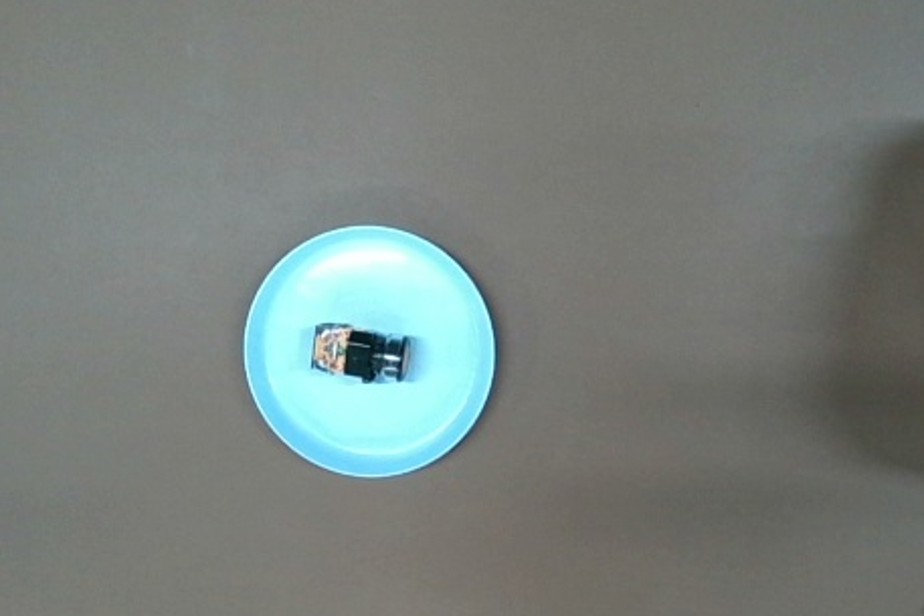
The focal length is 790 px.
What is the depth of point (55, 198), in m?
0.587
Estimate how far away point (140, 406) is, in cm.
60.9
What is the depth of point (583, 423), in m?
0.596
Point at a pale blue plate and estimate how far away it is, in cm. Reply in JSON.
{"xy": [371, 277], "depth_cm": 58.1}
